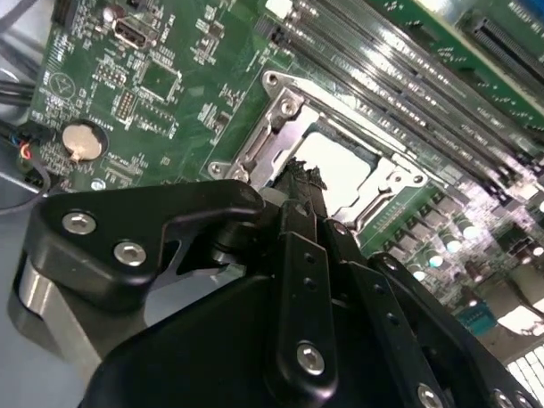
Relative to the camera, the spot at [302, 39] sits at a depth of 15 cm.
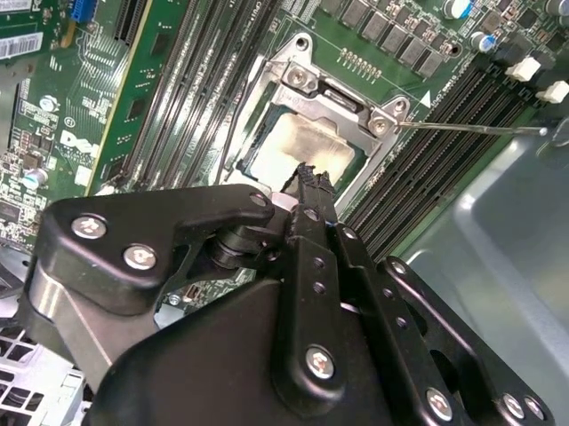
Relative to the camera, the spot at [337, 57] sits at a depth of 16 cm.
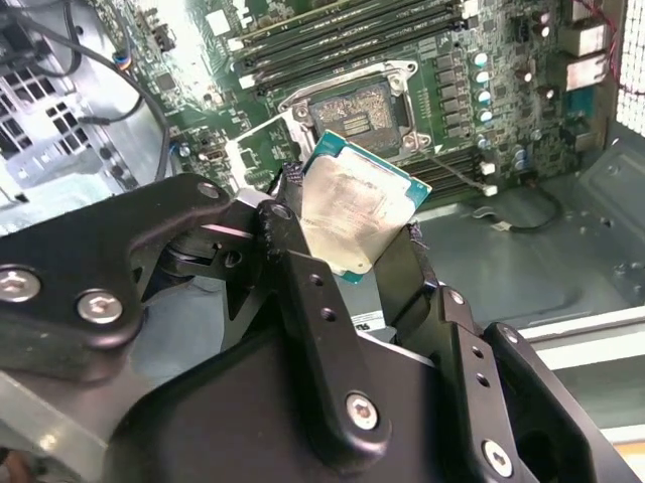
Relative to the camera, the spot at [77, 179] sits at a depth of 24 cm.
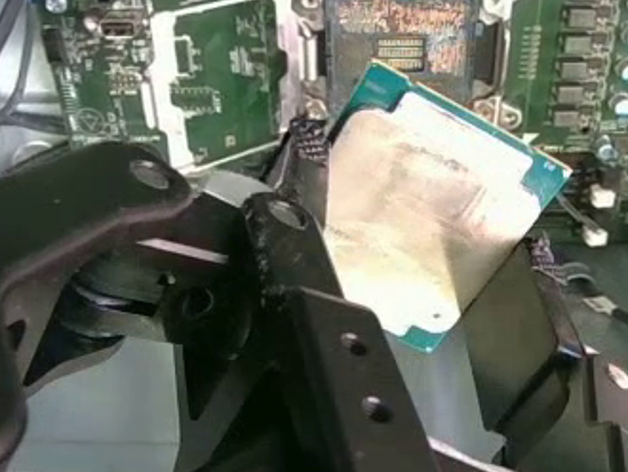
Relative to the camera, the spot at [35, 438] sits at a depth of 26 cm.
